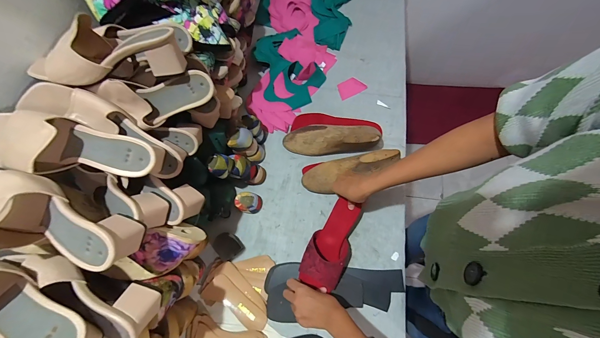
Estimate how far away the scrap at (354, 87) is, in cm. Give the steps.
Opposite edges: (340, 98), (366, 85)
Real span ~ 8.4 cm
Span in pixels = sqrt((366 - 340)**2 + (98 - 85)**2) = 29 px
Focal length ~ 250 px
Distance = focal length * real span / span in pixels = 250 * 8.4 / 29 = 72.4 cm
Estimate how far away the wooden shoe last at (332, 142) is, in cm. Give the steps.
Opposite edges: (282, 140), (380, 140)
Real span ~ 24.8 cm
Span in pixels = 380 - 282 = 98 px
Distance = focal length * real span / span in pixels = 250 * 24.8 / 98 = 63.3 cm
